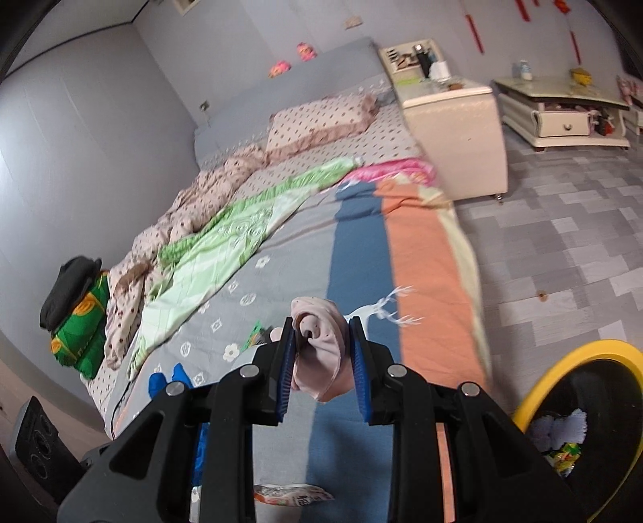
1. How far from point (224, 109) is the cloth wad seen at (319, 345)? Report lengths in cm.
around 257.8 centimetres
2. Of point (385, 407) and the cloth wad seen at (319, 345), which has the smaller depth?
point (385, 407)
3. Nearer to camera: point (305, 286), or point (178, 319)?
point (305, 286)
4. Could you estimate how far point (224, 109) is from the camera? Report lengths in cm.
around 194.8 centimetres
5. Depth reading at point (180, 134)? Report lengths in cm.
around 203.2 centimetres
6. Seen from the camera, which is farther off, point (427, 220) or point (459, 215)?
point (459, 215)
